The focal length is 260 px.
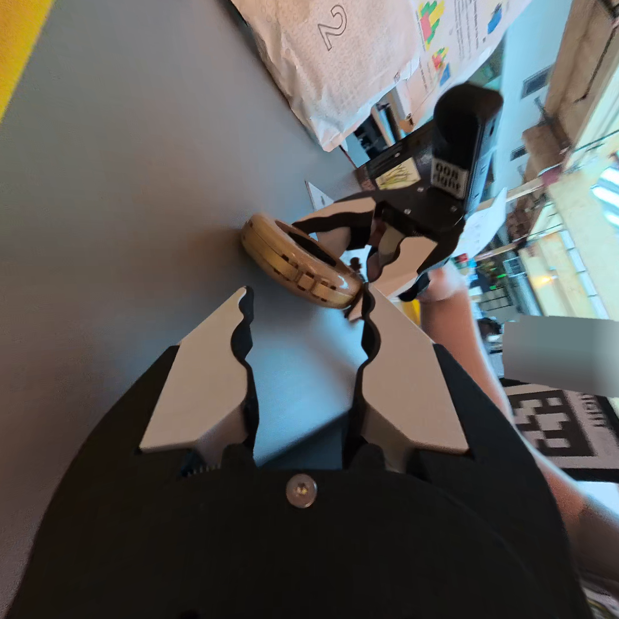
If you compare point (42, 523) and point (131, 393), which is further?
point (131, 393)

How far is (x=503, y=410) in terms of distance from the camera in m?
0.31

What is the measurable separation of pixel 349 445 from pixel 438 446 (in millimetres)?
167

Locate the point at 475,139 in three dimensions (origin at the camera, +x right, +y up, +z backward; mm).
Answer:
(120, 123, -189)

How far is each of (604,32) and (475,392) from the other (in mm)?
6706

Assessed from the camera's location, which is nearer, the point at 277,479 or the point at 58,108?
the point at 277,479

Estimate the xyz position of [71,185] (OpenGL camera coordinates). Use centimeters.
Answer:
(-10.9, 5.7, -11.9)

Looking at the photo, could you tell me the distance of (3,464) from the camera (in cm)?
8.0

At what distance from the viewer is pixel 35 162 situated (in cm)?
11.0

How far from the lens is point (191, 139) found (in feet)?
0.63

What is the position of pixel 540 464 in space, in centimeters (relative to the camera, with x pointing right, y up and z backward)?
(27.6, -18.5, -31.0)

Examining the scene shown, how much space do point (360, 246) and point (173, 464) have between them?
0.26m

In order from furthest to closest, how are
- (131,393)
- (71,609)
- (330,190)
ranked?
(330,190), (131,393), (71,609)

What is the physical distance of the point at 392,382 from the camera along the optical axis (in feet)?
0.25

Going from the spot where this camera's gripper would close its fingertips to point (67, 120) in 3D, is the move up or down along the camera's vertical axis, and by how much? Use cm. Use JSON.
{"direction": "up", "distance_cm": 7.7}

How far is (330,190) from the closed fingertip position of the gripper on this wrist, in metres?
0.33

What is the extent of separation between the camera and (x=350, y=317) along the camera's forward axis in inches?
7.50

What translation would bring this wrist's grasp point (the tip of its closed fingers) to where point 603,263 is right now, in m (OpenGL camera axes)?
(5.555, 0.859, -4.751)

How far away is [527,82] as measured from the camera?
15.169 ft

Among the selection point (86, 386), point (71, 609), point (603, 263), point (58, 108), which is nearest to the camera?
point (71, 609)

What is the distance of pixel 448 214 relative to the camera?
0.766ft

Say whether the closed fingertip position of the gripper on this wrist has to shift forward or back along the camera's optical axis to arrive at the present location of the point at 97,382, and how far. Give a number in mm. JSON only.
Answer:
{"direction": "back", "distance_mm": 48}

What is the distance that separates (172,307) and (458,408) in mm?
138

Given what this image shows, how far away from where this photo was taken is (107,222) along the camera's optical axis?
0.416 feet

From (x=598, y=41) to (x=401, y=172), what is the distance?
20.552 feet

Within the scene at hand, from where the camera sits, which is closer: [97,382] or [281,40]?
[97,382]

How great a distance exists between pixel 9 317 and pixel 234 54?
35.2 cm
